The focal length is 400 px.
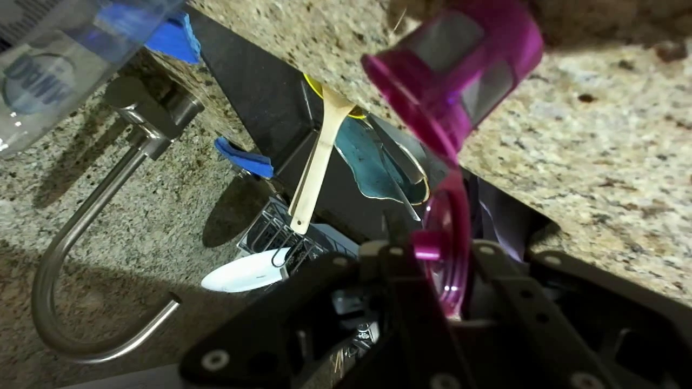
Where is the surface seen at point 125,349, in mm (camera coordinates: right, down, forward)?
(-251, 174, 448)

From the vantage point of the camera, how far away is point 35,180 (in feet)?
1.676

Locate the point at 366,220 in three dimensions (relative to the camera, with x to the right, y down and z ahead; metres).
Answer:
(0.034, 0.046, 0.742)

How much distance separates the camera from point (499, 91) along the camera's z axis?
0.435 feet

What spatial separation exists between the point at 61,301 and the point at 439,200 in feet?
2.527

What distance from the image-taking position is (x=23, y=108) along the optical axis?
0.604 ft

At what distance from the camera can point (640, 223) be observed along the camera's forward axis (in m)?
0.192

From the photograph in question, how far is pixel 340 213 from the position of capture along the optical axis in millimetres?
756

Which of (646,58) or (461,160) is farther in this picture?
(461,160)

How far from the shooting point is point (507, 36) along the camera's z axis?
12.9 cm

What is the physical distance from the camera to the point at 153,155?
1.839 feet

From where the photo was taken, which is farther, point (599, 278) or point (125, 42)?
point (125, 42)

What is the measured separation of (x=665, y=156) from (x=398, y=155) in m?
0.349

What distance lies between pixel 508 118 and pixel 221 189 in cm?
83.7

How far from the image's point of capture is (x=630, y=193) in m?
0.178

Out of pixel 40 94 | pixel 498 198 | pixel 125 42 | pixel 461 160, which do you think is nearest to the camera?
pixel 40 94

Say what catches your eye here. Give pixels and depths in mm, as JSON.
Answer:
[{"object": "counter", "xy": [594, 140], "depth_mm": 164}]

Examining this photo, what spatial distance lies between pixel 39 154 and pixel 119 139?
11.0cm
